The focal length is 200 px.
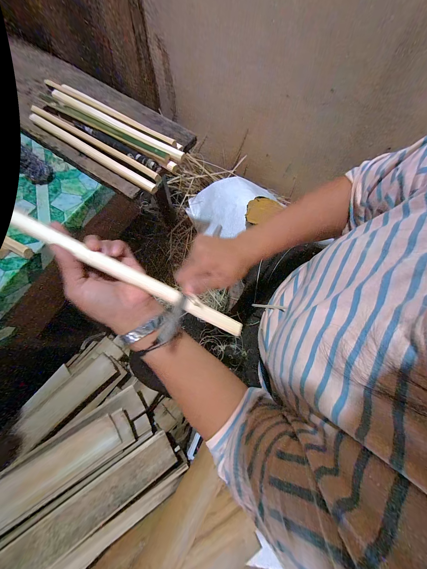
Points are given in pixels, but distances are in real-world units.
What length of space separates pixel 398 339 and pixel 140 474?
0.504m

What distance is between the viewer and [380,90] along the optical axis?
0.509m

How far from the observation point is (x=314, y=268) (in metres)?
0.281

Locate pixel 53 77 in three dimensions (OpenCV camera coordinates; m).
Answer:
(-0.387, -0.500, 0.480)

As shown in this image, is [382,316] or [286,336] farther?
[286,336]

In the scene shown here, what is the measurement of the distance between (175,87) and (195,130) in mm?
120

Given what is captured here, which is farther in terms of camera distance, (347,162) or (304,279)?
(347,162)

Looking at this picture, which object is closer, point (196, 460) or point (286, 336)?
point (286, 336)

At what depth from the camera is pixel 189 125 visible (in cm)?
69.4

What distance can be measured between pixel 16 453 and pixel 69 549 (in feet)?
0.656

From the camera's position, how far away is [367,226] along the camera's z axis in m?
0.246

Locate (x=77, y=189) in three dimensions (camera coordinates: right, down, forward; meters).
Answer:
(-0.276, -0.192, 0.403)

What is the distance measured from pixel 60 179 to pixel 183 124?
1.603 ft

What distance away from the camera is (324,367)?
185 mm

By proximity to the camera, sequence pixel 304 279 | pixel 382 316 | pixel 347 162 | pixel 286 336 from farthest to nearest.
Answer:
pixel 347 162
pixel 304 279
pixel 286 336
pixel 382 316

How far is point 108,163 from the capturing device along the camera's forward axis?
1.286ft

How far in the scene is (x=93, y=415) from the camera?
1.356 ft

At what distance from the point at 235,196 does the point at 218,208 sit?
0.225ft

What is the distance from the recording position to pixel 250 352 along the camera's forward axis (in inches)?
15.63

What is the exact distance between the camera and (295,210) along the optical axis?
1.111 feet

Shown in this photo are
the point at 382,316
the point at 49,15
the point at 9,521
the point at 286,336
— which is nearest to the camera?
the point at 382,316

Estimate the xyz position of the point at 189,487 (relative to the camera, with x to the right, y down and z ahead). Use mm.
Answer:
(-48, 413, 404)

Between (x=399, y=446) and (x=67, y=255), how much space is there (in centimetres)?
32.7
